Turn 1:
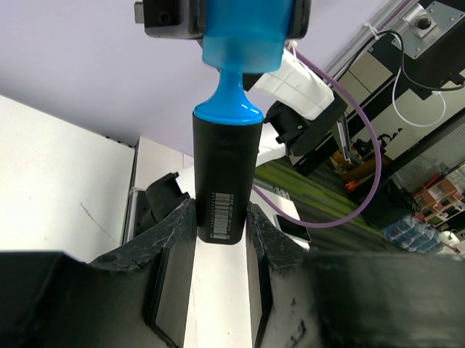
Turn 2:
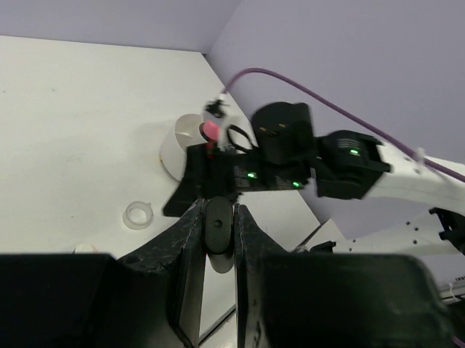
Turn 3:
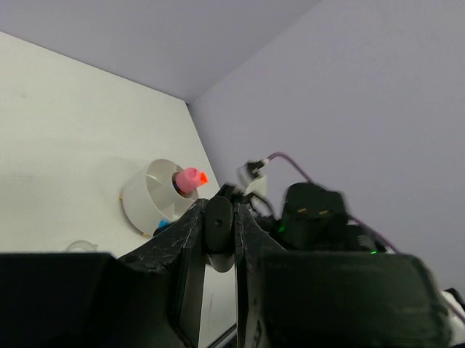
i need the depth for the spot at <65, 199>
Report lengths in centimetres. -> Its depth is about 48.6 cm.
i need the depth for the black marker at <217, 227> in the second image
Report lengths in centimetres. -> 11.6 cm from the camera.
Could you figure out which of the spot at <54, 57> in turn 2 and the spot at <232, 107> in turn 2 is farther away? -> Probably the spot at <232, 107> in turn 2.
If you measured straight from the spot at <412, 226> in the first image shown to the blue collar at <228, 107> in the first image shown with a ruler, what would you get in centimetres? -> My estimate is 450.8 cm.
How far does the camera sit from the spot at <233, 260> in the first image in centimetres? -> Looks like 3.4 cm.
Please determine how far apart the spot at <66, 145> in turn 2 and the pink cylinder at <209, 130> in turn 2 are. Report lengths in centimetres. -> They're about 26.8 cm apart.
